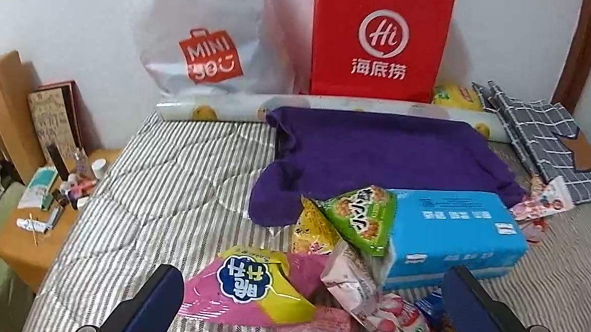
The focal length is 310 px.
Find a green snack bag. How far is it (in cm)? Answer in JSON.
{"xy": [362, 214], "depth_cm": 26.4}
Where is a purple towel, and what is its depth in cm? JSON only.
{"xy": [331, 153], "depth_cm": 43.7}
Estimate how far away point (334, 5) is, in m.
0.44
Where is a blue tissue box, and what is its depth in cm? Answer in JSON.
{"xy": [443, 230], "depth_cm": 25.7}
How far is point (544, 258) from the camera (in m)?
0.31
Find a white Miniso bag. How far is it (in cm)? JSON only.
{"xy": [205, 25], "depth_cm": 39.9}
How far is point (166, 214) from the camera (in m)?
0.32
